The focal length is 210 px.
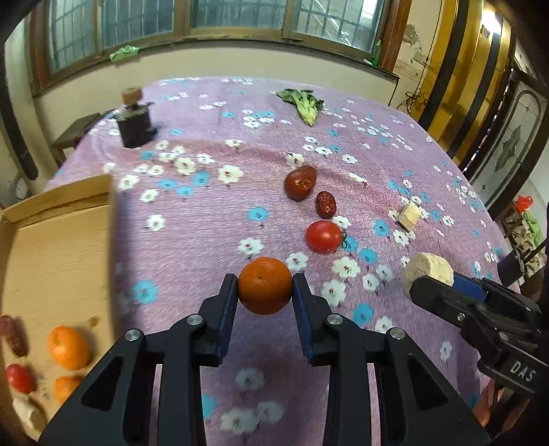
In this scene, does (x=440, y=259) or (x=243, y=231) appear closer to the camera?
(x=440, y=259)

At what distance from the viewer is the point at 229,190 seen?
0.230m

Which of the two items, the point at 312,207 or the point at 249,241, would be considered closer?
the point at 249,241

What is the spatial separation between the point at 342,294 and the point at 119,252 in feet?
0.689

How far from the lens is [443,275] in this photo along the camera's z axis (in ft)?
0.315

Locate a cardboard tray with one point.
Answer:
[51, 247]

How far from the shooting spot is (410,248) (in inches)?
8.22

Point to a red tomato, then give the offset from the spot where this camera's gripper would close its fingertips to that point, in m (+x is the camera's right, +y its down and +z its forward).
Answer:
[324,236], offset (0.053, -0.025, 0.049)

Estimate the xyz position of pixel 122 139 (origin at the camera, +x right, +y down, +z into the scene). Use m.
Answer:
(-0.222, -0.134, 0.258)

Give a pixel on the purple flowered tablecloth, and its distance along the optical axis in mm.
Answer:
(206,219), 203 mm

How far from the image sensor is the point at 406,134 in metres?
0.445

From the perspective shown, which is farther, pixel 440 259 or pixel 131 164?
pixel 131 164

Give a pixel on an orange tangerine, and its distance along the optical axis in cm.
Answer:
(265, 284), 11.1 cm

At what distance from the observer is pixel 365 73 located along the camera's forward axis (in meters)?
0.966

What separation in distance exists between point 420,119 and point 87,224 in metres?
1.759

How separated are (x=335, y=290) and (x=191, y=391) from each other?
0.497 ft

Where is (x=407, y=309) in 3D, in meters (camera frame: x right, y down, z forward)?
(0.141, 0.084, 0.162)

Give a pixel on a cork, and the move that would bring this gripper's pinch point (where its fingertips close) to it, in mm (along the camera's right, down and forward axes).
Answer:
(132,96), offset (-194, -225, 93)

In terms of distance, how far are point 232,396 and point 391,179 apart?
0.344 metres

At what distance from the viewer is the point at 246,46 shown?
870mm

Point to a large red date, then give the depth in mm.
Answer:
[300,182], 214 mm

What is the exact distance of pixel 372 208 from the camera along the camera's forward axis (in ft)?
0.785

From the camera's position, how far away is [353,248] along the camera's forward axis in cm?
19.8
